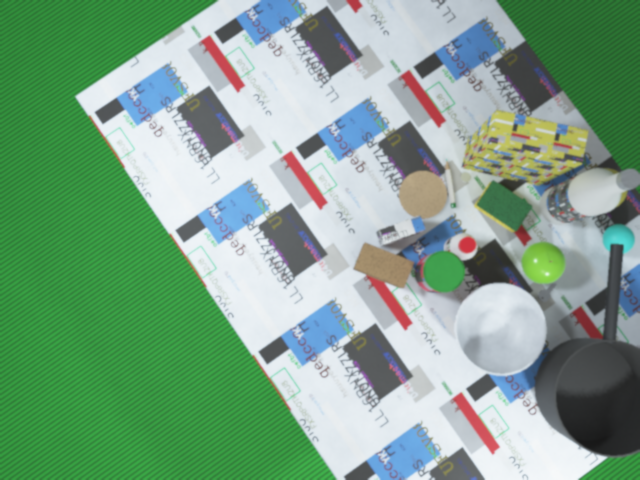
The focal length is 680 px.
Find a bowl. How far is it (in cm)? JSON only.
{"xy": [500, 329], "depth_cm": 128.9}
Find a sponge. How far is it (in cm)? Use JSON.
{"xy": [503, 206], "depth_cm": 128.5}
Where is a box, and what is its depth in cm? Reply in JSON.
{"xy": [400, 230], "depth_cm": 123.9}
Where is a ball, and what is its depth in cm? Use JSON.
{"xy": [619, 237], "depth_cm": 125.3}
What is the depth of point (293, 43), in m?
1.338
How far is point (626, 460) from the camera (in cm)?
187.7
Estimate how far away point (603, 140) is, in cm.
195.3
